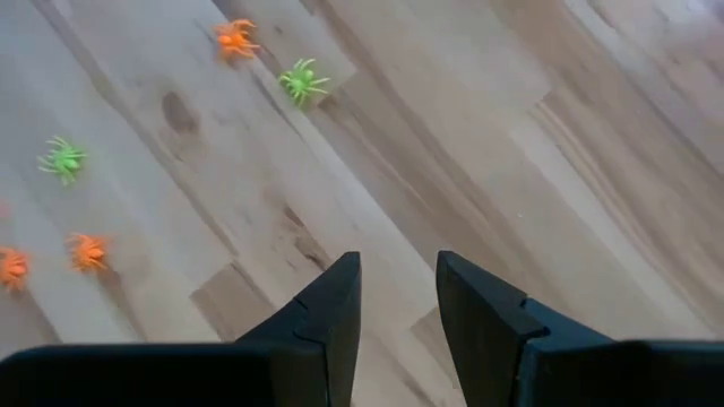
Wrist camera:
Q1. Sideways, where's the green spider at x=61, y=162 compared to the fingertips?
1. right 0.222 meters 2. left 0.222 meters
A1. 2

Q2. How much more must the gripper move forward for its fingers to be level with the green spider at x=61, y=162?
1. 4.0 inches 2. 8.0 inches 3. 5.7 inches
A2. 3

